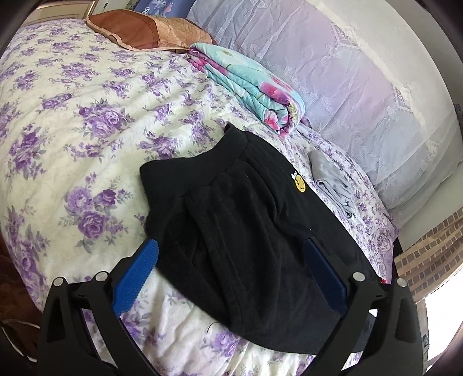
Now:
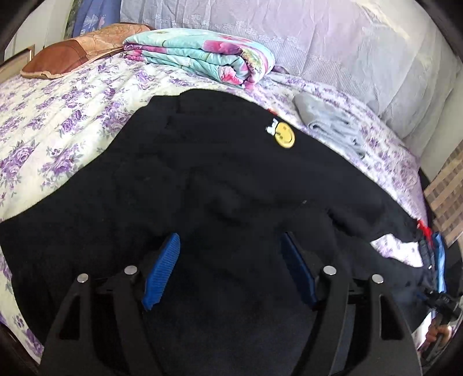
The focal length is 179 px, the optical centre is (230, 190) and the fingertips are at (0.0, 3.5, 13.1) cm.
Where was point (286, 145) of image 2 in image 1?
[300, 190]
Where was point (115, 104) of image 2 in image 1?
[199, 115]
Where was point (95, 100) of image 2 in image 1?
[179, 101]
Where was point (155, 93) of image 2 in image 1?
[221, 116]
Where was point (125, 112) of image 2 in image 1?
[203, 125]
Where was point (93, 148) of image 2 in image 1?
[185, 149]
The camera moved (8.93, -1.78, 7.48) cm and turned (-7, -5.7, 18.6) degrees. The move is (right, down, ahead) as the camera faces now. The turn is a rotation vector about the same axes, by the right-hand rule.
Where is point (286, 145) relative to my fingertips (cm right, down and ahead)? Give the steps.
Match in image 1: (300, 190)
Lens distortion: too large to triangulate
Depth by eye ≈ 26.0 cm
Right of the camera ≈ 8.8 cm
Down from the camera ≈ -6.9 cm
From the fingertips = (right, down, depth) - fingertips = (8.8, -6.9, 26.0) - (0.0, 3.5, 13.1) = (8.8, -10.4, 12.9) cm
If I closed now, would that point be between the fingertips? no
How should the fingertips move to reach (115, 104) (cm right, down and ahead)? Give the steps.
Match in image 1: (199, 115)
Lens distortion: too large to triangulate
Depth by eye ≈ 18.5 cm
Right of the camera ≈ -15.7 cm
Down from the camera ≈ -11.7 cm
From the fingertips = (right, down, depth) - fingertips = (-15.7, -11.7, 18.5) - (0.0, 3.5, 13.1) = (-15.7, -15.2, 5.4) cm
If I closed now, would that point be between the fingertips? no
